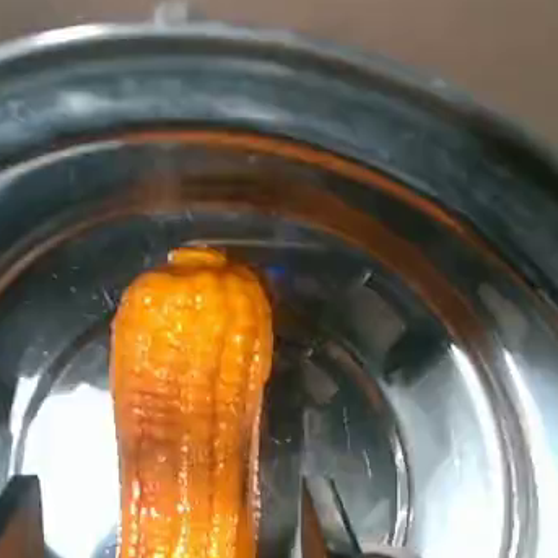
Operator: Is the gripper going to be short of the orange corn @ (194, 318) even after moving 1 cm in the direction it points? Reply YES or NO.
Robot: YES
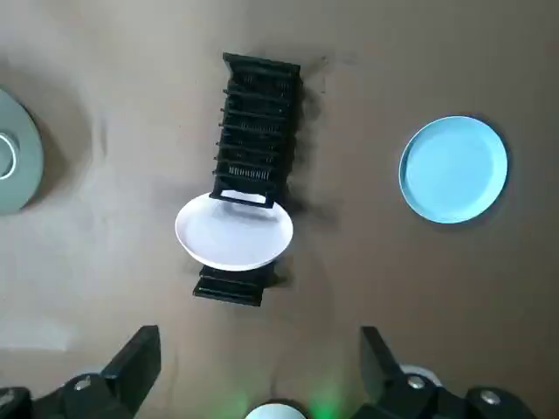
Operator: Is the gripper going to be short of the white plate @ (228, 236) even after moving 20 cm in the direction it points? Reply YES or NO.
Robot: YES
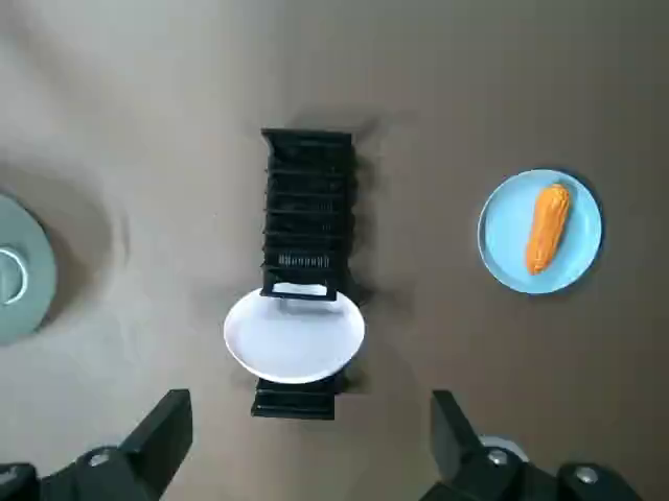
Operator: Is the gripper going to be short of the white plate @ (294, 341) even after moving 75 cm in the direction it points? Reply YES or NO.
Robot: NO
